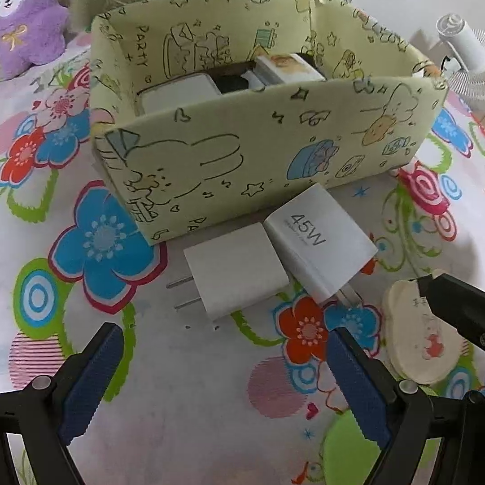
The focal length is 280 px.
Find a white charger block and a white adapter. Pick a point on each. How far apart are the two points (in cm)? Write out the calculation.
White charger block: pixel (236, 270), depth ≈ 14.0 cm
White adapter: pixel (318, 242), depth ≈ 14.3 cm
Offset across the image ≈ 4.7 cm
Depth offset = 14.3 - 14.0 = 0.3 cm
Straight-line distance = sqrt(offset across the image^2 + depth offset^2) = sqrt(4.7^2 + 0.3^2) = 4.7 cm
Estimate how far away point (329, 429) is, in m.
0.130
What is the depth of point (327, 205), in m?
0.151
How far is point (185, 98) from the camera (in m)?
0.165
